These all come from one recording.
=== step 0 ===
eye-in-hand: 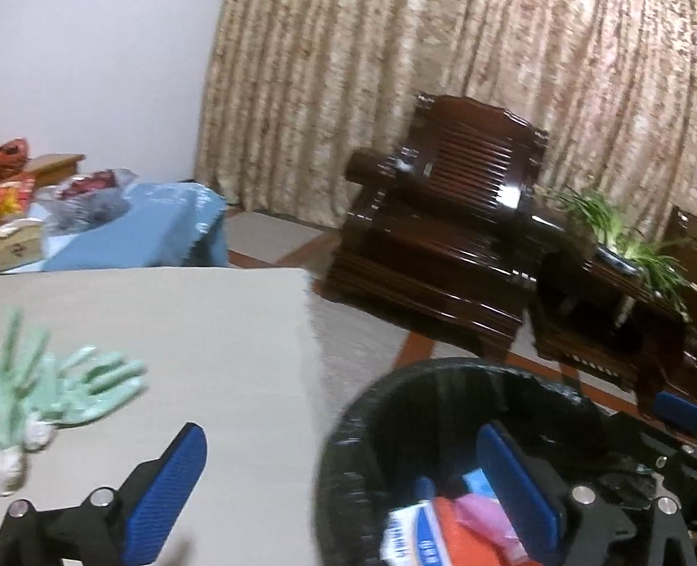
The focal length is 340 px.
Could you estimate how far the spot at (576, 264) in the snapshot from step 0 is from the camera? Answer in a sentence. The camera's distance to the spot at (576, 264) in the snapshot from step 0 comes out to 1.225 m.
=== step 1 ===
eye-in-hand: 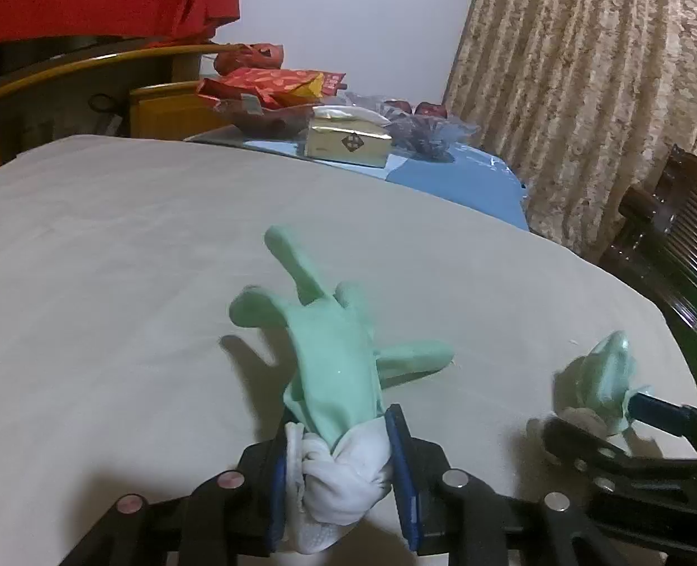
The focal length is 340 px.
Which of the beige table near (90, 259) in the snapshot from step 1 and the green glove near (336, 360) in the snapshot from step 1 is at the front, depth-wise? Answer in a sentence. Depth-wise, of the beige table near (90, 259) in the snapshot from step 1 and the green glove near (336, 360) in the snapshot from step 1, the nearer is the green glove.
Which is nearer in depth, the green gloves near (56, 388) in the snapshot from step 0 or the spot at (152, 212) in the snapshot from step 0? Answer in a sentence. For the green gloves near (56, 388) in the snapshot from step 0 versus the spot at (152, 212) in the snapshot from step 0, closer to the camera is the green gloves near (56, 388) in the snapshot from step 0.
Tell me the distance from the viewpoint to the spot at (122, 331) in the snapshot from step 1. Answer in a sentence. Along the camera's viewing axis, the spot at (122, 331) in the snapshot from step 1 is 0.168 m out.
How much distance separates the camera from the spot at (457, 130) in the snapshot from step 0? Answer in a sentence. Looking through the camera, the spot at (457, 130) in the snapshot from step 0 is about 1.560 m away.
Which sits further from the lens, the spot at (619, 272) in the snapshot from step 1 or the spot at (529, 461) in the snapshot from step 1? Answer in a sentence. Ranking the spot at (529, 461) in the snapshot from step 1 and the spot at (619, 272) in the snapshot from step 1 by depth, the farther comes out as the spot at (619, 272) in the snapshot from step 1.
